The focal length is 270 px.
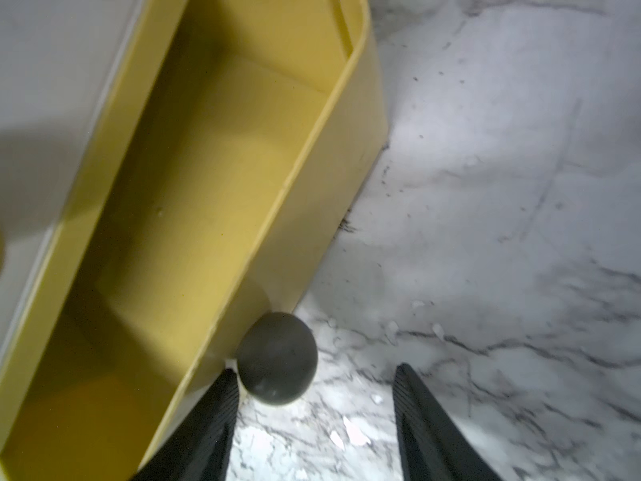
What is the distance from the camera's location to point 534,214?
106mm

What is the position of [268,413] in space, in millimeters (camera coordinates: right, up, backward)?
(-26, -79, -134)

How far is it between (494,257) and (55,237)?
15.2 centimetres

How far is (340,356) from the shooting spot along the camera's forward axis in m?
0.125

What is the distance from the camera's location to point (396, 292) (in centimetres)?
11.9

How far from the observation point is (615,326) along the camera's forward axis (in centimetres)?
9.8

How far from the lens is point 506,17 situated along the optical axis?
112mm

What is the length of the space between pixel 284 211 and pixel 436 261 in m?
0.074

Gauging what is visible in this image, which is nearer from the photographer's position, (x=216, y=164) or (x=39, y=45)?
(x=39, y=45)

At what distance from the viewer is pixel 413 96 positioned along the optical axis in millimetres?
120

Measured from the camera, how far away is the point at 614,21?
0.333 ft

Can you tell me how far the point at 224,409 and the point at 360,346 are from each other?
0.212 ft

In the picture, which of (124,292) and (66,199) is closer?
(66,199)

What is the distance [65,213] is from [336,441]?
132 mm

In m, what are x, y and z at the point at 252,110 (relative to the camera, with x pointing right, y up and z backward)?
(-0.036, 0.064, -0.139)

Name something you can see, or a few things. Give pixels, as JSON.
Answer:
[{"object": "open mustard-yellow plastic drawer", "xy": [335, 175]}]

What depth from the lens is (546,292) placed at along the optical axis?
0.104 m
